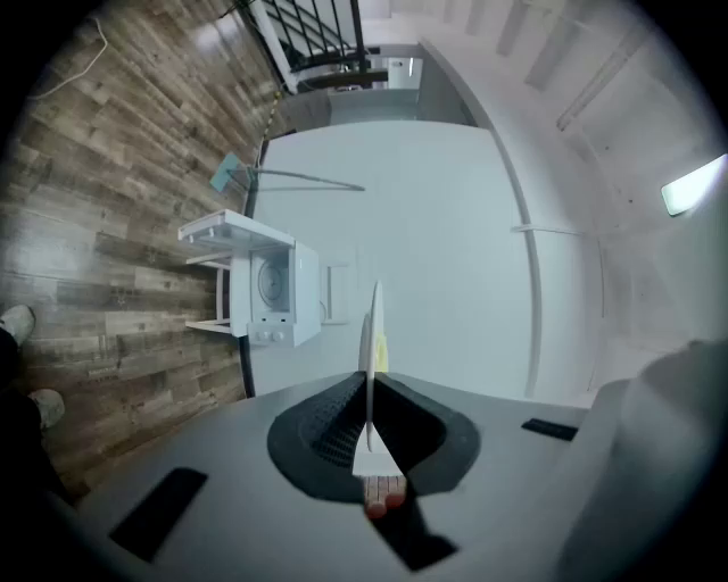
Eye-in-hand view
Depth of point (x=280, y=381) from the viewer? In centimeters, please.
around 101.3 centimeters
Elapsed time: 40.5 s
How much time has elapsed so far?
The elapsed time is 40.5 seconds.
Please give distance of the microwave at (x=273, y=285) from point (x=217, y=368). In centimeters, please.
around 68.7 centimeters
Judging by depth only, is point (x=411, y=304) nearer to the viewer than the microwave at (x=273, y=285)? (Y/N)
N
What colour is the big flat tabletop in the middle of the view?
The tabletop is white.
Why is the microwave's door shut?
It isn't shut; the door is open.
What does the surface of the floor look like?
The floor has a brown wood-plank pattern.
